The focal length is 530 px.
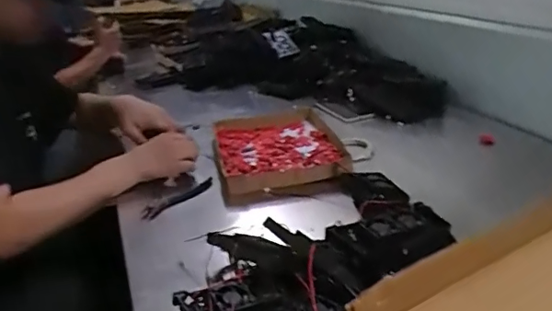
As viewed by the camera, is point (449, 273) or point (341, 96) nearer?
point (449, 273)

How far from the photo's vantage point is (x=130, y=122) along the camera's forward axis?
1.122 meters

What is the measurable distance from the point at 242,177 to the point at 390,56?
729 mm

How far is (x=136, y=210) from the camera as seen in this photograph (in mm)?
898

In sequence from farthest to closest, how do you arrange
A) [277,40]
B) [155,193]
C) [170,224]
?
[277,40]
[155,193]
[170,224]

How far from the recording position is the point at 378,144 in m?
1.173

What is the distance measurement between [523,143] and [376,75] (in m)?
0.512

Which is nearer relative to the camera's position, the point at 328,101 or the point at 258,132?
the point at 258,132

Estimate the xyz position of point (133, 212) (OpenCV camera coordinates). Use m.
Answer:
(-0.240, 0.096, 0.893)

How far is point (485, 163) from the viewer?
115.3 centimetres

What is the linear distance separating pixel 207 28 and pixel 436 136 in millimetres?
1402

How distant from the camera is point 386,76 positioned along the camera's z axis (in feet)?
4.933

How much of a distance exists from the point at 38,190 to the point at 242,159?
0.359 meters

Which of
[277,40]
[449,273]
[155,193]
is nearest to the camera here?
[449,273]

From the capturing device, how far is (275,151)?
1.042 meters

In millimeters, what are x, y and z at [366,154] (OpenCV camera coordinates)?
(176, -3, 1028)

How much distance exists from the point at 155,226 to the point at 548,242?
560 mm

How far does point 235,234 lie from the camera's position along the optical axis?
726mm

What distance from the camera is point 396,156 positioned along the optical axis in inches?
46.38

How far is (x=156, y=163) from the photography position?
975mm

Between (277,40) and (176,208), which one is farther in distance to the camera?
(277,40)

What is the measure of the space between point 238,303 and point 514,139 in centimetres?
75.7

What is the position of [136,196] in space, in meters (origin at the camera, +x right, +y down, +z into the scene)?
(-0.250, 0.073, 0.947)
